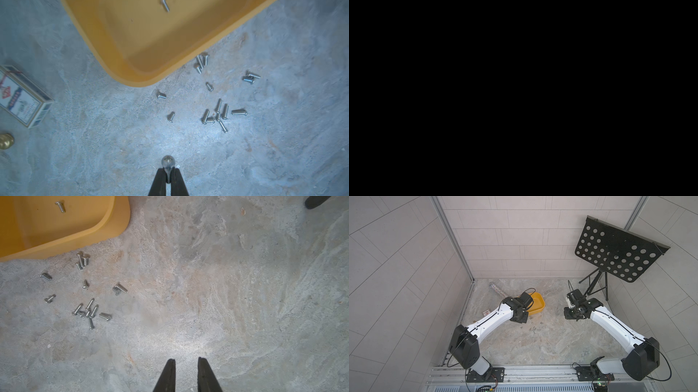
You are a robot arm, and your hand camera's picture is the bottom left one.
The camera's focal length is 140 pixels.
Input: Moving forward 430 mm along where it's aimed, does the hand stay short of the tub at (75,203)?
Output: no
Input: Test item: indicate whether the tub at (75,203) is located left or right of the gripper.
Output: left
